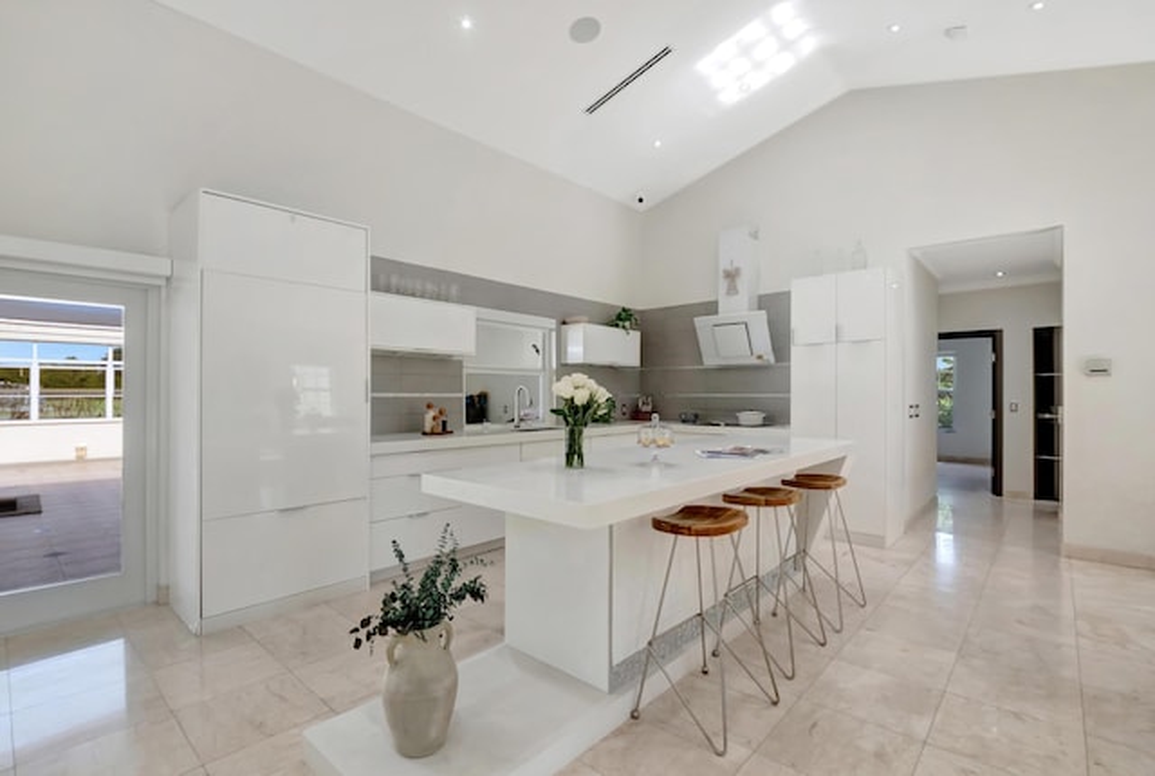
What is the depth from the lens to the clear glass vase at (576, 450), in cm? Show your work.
Opposite edges: (575, 425), (574, 468)
True size across the line of sight ≈ 18.6 cm
Size in pixels = sqrt((575 - 574)^2 + (468 - 425)^2) = 43 px
Focal length ≈ 550 px
Distance = focal length * true size / size in pixels = 550 * 18.6 / 43 = 237.9 cm
